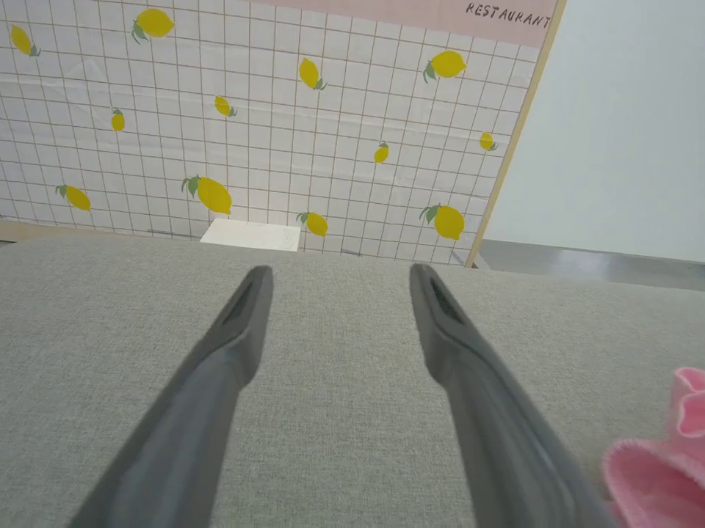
In this picture, how far from the camera is the spot at (630, 218) (inches)? Reply in plain English.
Answer: Around 45.8 in.
Taking the spot at (588, 420) as the closer one, how much farther is the spot at (383, 224) (inches)? Reply in plain English.
Answer: The spot at (383, 224) sits 26.0 in further back.
the camera and the spot at (646, 408) less than 6 in apart? (Y/N)
Answer: N.
Please report the distance between the lens and the spot at (308, 67). Measure in inches. Reply in plain English.
Answer: Roughly 28.2 in.
Camera distance of the spot at (123, 265) (inches)? Reply in plain English.
Answer: Approximately 13.1 in.
